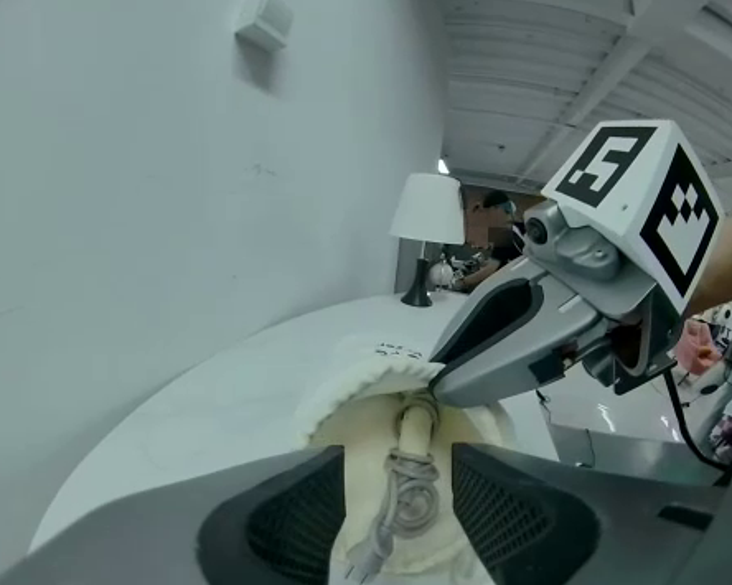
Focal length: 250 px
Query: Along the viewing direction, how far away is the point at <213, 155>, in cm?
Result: From the lens, the point at <213, 155> is about 34.2 centimeters away.
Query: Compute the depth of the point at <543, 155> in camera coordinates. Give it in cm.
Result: The distance from the camera to the point at <543, 155> is 302.3 centimeters.
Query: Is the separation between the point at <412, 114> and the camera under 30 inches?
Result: No
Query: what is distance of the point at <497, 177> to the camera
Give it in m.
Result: The point at <497, 177> is at a depth of 4.533 meters.
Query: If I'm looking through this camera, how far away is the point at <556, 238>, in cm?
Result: The point at <556, 238> lies at roughly 11.5 centimeters from the camera.
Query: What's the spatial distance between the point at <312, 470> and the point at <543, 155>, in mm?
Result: The distance from the point at <312, 470> to the point at <543, 155> is 4526 millimeters.
